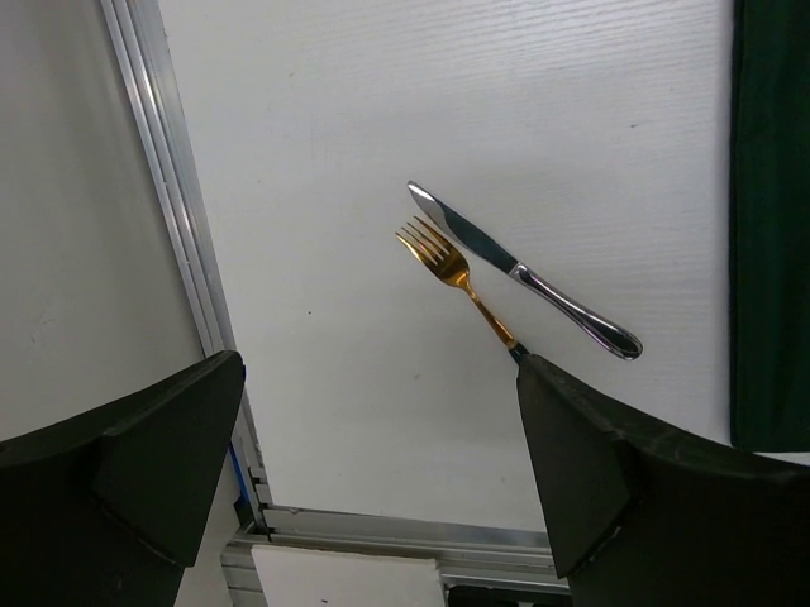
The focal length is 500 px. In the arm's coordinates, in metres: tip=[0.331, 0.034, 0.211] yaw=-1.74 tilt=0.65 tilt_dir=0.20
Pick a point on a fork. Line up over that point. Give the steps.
Fork: pixel (434, 252)
Going straight down, the gripper lands at: (469, 251)
Gap right in the picture ≈ -0.024 m
Gap up in the picture ≈ -0.001 m
Picture right, in the arm's axes = (cos(yaw), sin(yaw)) = (cos(-1.74), sin(-1.74)) = (-0.168, -0.986)
Picture up, in the arm's axes = (-sin(yaw), cos(yaw)) = (0.986, -0.168)
Move = gap right * picture right + gap up * picture up = -0.024 * (-0.168, -0.986) + (-0.001) * (0.986, -0.168) = (0.003, 0.024) m
New position = tip + move = (0.331, 0.034) + (0.003, 0.024) = (0.334, 0.058) m
Length of the move = sqrt(0.003^2 + 0.024^2) = 0.024 m
Lined up to begin with (within 0.02 m)? 0.024 >= 0.02, so no
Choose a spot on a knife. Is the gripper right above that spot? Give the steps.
Knife: pixel (616, 340)
Going straight down, the gripper lands at: (469, 251)
Gap right in the picture ≈ 0.098 m
Gap up in the picture ≈ -0.053 m
Picture right, in the arm's axes = (cos(yaw), sin(yaw)) = (cos(-1.74), sin(-1.74)) = (-0.168, -0.986)
Picture up, in the arm's axes = (-sin(yaw), cos(yaw)) = (0.986, -0.168)
Move = gap right * picture right + gap up * picture up = 0.098 * (-0.168, -0.986) + (-0.053) * (0.986, -0.168) = (-0.069, -0.088) m
New position = tip + move = (0.331, 0.034) + (-0.069, -0.088) = (0.262, -0.054) m
Length of the move = sqrt((-0.069)^2 + (-0.088)^2) = 0.112 m
Lined up (within 0.02 m)? 0.112 >= 0.02, so no
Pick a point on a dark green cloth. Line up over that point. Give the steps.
Dark green cloth: pixel (768, 214)
Going straight down, the gripper lands at: (469, 251)
Gap right in the picture ≈ 0.163 m
Gap up in the picture ≈ 0.032 m
Picture right, in the arm's axes = (cos(yaw), sin(yaw)) = (cos(-1.74), sin(-1.74)) = (-0.168, -0.986)
Picture up, in the arm's axes = (-sin(yaw), cos(yaw)) = (0.986, -0.168)
Move = gap right * picture right + gap up * picture up = 0.163 * (-0.168, -0.986) + 0.032 * (0.986, -0.168) = (0.004, -0.166) m
New position = tip + move = (0.331, 0.034) + (0.004, -0.166) = (0.335, -0.132) m
Length of the move = sqrt(0.004^2 + (-0.166)^2) = 0.166 m
Lined up to begin with (within 0.02 m)? 0.166 >= 0.02, so no
